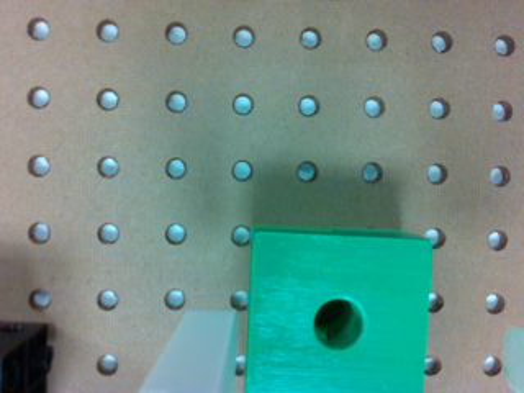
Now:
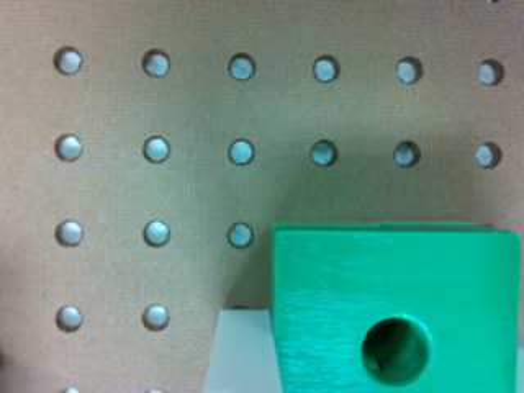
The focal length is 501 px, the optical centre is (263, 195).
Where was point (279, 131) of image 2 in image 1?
[272, 155]
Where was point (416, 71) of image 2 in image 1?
[380, 107]
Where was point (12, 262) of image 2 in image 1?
[63, 256]
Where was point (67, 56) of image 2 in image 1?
[107, 95]
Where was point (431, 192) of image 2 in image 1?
[391, 202]
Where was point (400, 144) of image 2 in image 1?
[367, 165]
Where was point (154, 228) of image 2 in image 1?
[174, 230]
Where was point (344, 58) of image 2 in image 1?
[323, 97]
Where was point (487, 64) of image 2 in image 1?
[436, 101]
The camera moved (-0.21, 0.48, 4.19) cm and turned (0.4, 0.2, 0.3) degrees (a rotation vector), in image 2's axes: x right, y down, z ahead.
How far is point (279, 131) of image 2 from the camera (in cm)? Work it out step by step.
Match in image 1: (272, 155)
Lens distortion: small
With the camera's turn undone = (272, 155) rotated by (-0.4, -0.2, -0.3) degrees = (270, 158)
Disparity in y = 158 - 131 = 27 px
Pixels from centre = 158 - 195 = -37 px
Depth = (focal length × move down - pixels from centre × move ahead) / disparity = (501 × 0.48 - (-37) × 4.19) / 27 = (240.48 - (-155.03)) / 27 = 395.51 / 27 = 14.6 cm
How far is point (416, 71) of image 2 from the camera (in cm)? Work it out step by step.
Match in image 1: (380, 107)
Lens distortion: small
With the camera's turn undone = (380, 107) rotated by (-0.4, -0.2, -0.3) degrees = (378, 110)
Disparity in y = 110 - 71 = 39 px
Pixels from centre = 110 - 195 = -85 px
Depth = (focal length × move down - pixels from centre × move ahead) / disparity = (501 × 0.48 - (-85) × 4.19) / 39 = (240.48 - (-356.15)) / 39 = 596.63 / 39 = 15.3 cm
